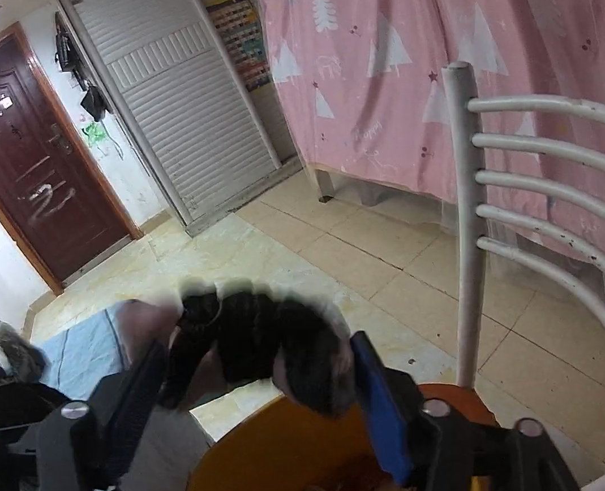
| the point at <413, 213> camera distance | 1.55 metres |
| the point at <168, 79> camera distance | 1.78 metres |
| the point at <272, 369> camera distance | 0.12 metres |
